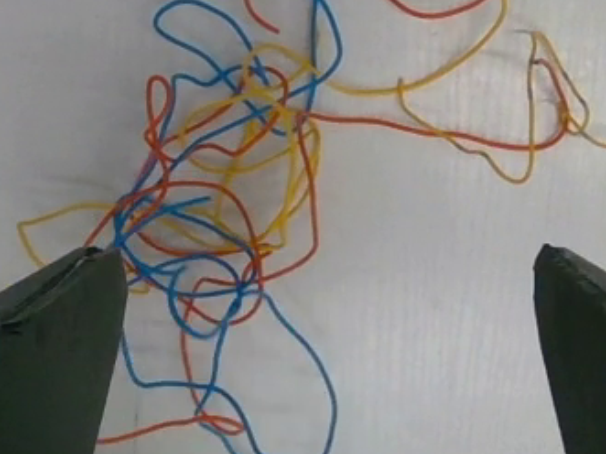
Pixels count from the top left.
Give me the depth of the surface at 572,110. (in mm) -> 304
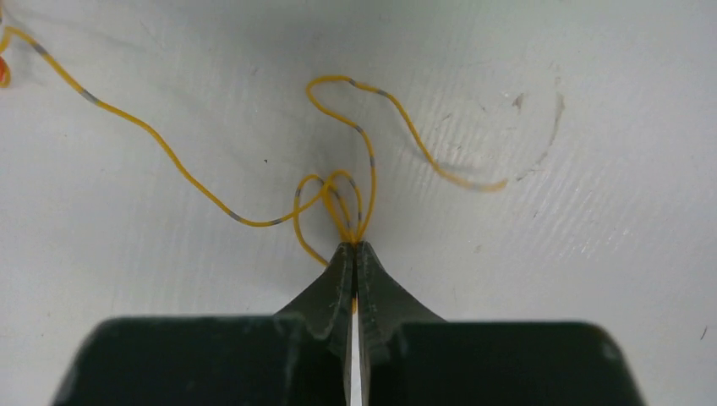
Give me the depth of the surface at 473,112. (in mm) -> 137
